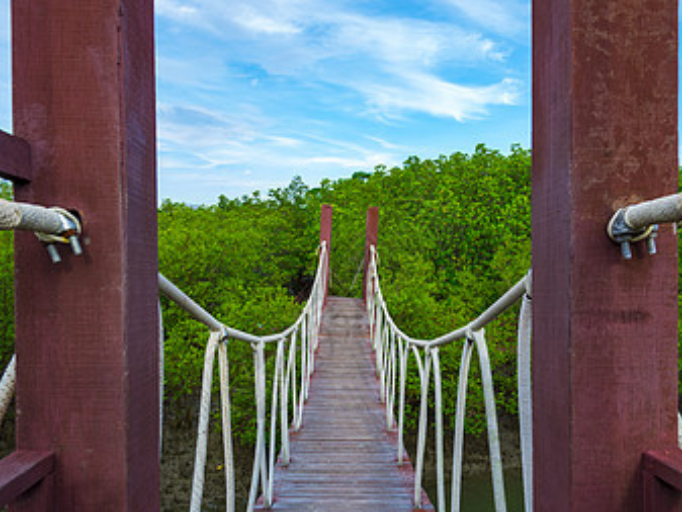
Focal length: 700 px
<question>Checking: how far is the metal clamp located at 63,235 from my camera right now? No need to be exact.</question>
<answer>1.3m.</answer>
